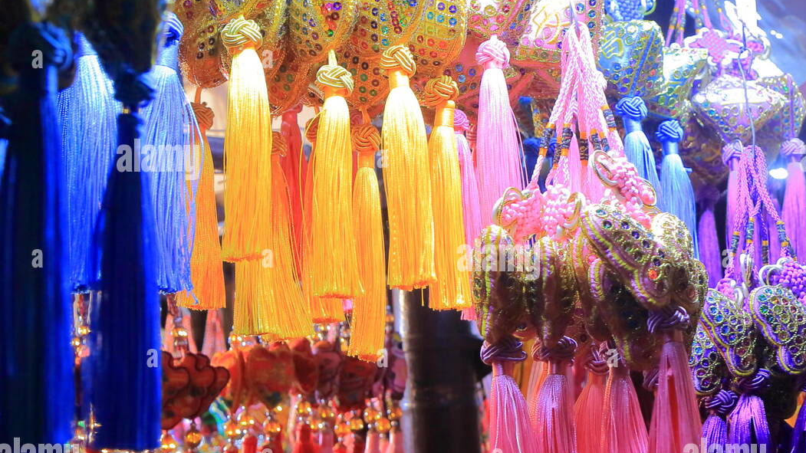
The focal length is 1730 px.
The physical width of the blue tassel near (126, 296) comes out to 2 cm.
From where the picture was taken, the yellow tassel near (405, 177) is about 75 cm away.
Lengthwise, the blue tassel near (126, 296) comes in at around 13 cm.
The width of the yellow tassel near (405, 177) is 2 cm.
